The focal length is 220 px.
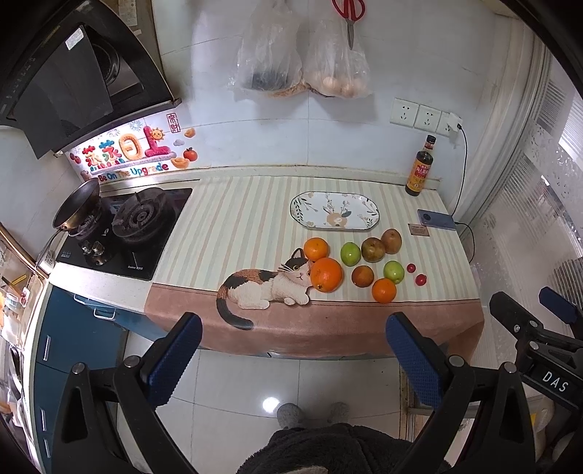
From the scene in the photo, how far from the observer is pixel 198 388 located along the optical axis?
1021 mm

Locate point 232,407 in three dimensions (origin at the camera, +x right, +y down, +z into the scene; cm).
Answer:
(-33.5, 87.7, 97.0)

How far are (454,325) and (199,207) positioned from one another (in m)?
0.88

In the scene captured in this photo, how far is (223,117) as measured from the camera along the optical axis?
2.025ft

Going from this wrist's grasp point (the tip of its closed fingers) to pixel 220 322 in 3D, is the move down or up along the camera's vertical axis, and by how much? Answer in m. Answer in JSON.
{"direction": "down", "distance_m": 0.145}

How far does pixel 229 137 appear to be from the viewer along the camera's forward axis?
685 mm

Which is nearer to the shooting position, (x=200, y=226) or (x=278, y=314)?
(x=278, y=314)

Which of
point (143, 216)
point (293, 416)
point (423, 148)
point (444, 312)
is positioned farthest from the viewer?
point (293, 416)

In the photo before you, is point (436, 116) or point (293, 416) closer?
point (436, 116)

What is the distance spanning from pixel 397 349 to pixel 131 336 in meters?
1.69

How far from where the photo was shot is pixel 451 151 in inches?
24.53

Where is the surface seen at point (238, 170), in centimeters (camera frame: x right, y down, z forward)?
(-20.5, -29.0, 79.3)

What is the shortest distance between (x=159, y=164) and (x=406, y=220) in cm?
97.3

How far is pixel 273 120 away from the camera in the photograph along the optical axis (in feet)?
2.07

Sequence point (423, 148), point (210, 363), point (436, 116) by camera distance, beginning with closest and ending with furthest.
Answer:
point (436, 116) < point (423, 148) < point (210, 363)

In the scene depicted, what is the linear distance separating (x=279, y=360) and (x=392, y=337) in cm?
118.8

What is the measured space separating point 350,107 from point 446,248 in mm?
540

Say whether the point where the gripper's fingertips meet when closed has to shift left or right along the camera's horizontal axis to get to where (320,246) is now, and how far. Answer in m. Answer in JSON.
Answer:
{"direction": "right", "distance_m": 0.070}

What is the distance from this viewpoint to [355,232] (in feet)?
2.12

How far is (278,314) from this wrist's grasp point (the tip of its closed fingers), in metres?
0.40

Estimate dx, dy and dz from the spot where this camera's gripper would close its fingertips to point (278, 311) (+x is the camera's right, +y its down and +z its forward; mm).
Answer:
(-35, 115, 380)

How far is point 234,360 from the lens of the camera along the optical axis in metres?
1.13

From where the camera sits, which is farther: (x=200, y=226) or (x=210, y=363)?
(x=210, y=363)

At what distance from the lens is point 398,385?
1006 millimetres

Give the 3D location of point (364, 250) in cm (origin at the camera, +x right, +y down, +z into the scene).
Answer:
(18.6, 0.7, 56.3)

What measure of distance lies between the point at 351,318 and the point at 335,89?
0.56m

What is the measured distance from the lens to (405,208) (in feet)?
2.32
